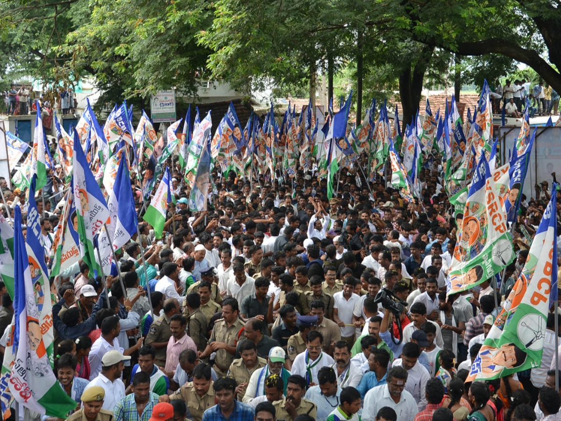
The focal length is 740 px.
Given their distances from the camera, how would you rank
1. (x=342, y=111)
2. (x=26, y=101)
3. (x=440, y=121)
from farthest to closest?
(x=26, y=101), (x=440, y=121), (x=342, y=111)

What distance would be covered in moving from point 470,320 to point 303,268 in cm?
189

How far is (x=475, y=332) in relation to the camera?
733cm

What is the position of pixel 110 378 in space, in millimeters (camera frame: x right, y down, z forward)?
(-1349, 1334, 5887)

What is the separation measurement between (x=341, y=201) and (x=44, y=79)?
11.1 m

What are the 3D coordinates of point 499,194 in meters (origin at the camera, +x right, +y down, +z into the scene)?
(2.33, -0.17, 7.87)

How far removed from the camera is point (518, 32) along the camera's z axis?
59.5 ft

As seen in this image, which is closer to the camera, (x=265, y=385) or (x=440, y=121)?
(x=265, y=385)

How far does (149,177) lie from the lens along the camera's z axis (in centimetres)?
1418

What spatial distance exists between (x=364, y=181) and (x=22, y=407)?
14.4 m

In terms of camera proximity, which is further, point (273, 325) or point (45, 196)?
point (45, 196)

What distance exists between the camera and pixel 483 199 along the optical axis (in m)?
7.76

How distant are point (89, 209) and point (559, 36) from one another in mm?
10363

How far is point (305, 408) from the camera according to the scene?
18.4 feet

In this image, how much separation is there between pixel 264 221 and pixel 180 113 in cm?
1617

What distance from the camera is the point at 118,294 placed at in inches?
302

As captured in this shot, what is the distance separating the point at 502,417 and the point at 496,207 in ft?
8.62

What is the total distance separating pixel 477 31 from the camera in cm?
1759

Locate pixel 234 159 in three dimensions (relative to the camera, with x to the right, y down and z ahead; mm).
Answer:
(-1017, -1142, 16547)

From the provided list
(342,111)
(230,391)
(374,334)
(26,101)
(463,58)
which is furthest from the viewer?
(26,101)

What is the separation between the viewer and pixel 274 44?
1555cm

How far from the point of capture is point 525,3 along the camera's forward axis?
44.9ft
